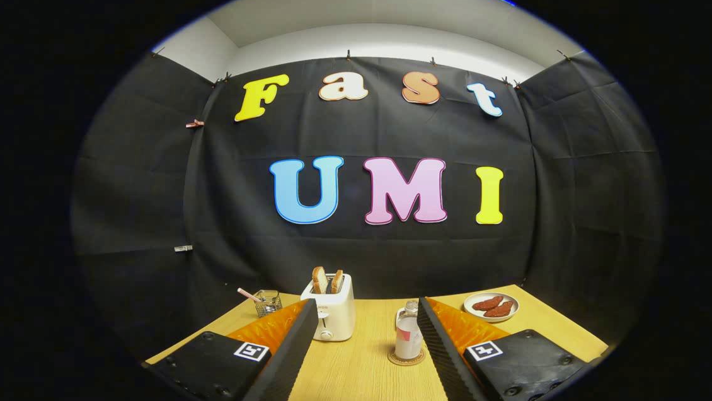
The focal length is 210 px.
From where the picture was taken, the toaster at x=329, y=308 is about 423 millimetres away.
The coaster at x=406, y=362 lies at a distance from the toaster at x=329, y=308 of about 243 millimetres.
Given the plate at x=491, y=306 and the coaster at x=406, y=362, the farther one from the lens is the plate.
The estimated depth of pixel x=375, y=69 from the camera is 888 millimetres.
